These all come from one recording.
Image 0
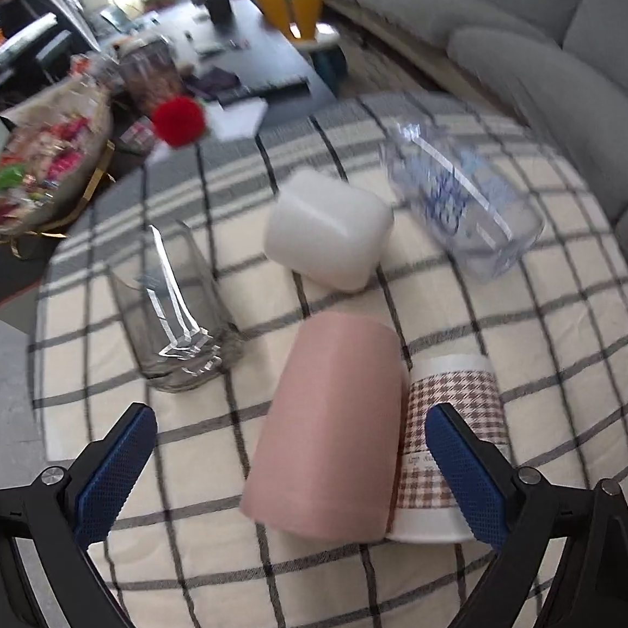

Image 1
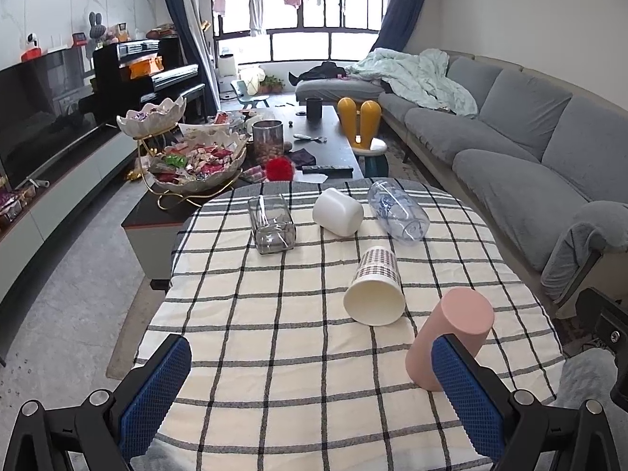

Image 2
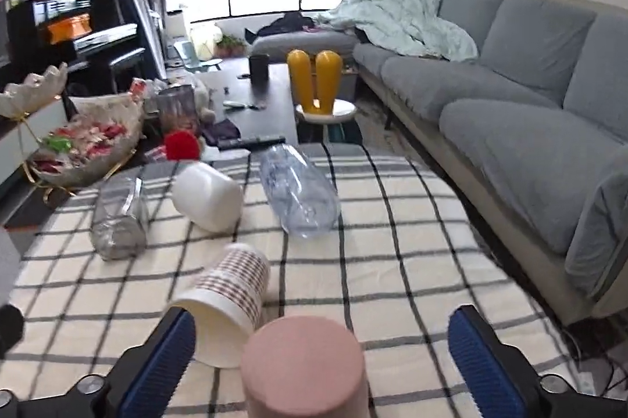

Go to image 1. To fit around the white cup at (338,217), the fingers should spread 0.082 m.
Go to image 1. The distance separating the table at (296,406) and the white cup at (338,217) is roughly 0.291 m.
